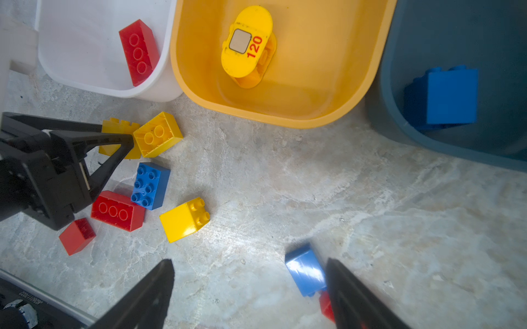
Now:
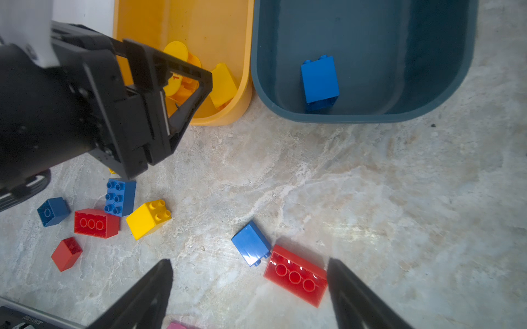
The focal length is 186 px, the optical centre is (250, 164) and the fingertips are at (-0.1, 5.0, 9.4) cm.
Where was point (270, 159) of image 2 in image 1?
[345, 177]
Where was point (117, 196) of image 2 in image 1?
[148, 185]
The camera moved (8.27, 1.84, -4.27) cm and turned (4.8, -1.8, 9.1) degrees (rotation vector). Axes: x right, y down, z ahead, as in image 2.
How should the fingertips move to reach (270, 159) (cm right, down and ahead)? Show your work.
In image 1: (345, 177)
Lens distortion: small
Corrected for the turn = (345, 177) rotated by (-4.8, 1.8, -9.1) degrees = (355, 177)
Disparity in x = 355 - 270 = 85 px
Pixels from centre = 355 - 250 = 105 px
Depth = (focal length · move right - pixels from centre · move ahead) / disparity = (186 · 8.27 - 105 · (-4.27)) / 85 = (1538.22 - (-448.35)) / 85 = 1986.57 / 85 = 23.4 cm
Right of the camera = (x - centre x) · depth / focal length = (270 - 250) · 23.4 / 186 = 2.5 cm
Down from the camera = (y - centre y) · depth / focal length = (159 - 164) · 23.4 / 186 = -0.6 cm
Offset = (right, down, depth) - fingertips = (2.5, -0.6, 23.4) - (-0.1, 5.0, 9.4) = (2.6, -5.6, 14.0) cm
Between the fingers? no
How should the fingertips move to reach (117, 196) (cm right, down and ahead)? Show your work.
In image 1: (148, 185)
Lens distortion: small
Corrected for the turn = (148, 185) rotated by (-4.8, 1.8, -9.1) degrees = (160, 216)
Disparity in x = 160 - 117 = 43 px
Pixels from centre = 160 - 250 = -90 px
Depth = (focal length · move right - pixels from centre · move ahead) / disparity = (186 · 8.27 - (-90) · (-4.27)) / 43 = (1538.22 - 384.3) / 43 = 1153.92 / 43 = 26.8 cm
Right of the camera ≈ -19.2 cm
Down from the camera ≈ 4.4 cm
Offset = (right, down, depth) - fingertips = (-19.2, 4.4, 26.8) - (-0.1, 5.0, 9.4) = (-19.1, -0.6, 17.4) cm
Between the fingers? no
